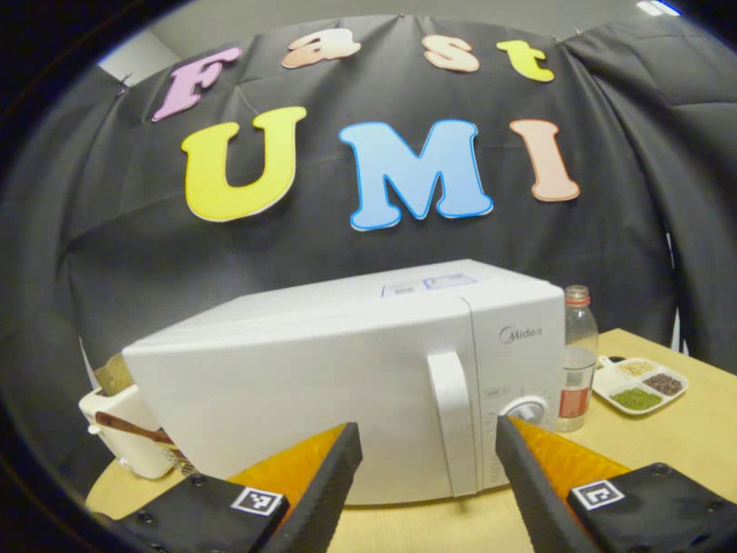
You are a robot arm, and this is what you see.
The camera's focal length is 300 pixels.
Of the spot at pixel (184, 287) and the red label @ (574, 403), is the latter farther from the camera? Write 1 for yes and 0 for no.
0
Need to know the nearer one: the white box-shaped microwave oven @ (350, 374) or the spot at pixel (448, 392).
The spot at pixel (448, 392).
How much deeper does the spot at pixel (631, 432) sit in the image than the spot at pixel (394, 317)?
0.032 m.
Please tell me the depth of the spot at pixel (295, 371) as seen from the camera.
0.199 m.
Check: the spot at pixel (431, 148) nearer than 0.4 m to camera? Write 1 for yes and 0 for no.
0
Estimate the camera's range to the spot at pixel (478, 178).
0.670 m.
